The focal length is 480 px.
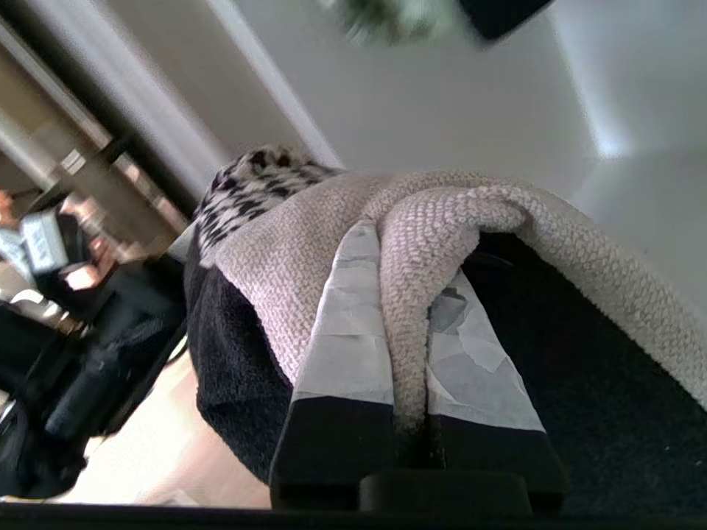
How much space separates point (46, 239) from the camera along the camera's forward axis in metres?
0.291

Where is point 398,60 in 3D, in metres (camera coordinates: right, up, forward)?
(0.054, 0.253, 0.591)

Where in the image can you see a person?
(1, 213)

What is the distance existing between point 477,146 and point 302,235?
1.911 feet

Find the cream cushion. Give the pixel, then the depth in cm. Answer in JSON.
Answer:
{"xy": [288, 251], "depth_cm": 14.4}

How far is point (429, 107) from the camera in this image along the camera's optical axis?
625 millimetres

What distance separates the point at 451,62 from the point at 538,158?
215 millimetres

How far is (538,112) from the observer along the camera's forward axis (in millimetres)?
719

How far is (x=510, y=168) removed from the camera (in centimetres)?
71.2

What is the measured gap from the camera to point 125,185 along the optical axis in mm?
616

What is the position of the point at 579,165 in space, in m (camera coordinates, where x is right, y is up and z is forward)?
(0.369, 0.164, 0.783)

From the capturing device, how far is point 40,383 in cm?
34.2

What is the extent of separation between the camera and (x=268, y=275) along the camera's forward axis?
14.1cm

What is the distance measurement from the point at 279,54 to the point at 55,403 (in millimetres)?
402

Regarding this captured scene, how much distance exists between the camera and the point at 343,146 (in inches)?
22.64

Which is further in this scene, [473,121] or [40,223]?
[473,121]

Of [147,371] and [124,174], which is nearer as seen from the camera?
[147,371]

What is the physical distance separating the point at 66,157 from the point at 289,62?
288 mm

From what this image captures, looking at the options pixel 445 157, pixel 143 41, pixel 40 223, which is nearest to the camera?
pixel 40 223
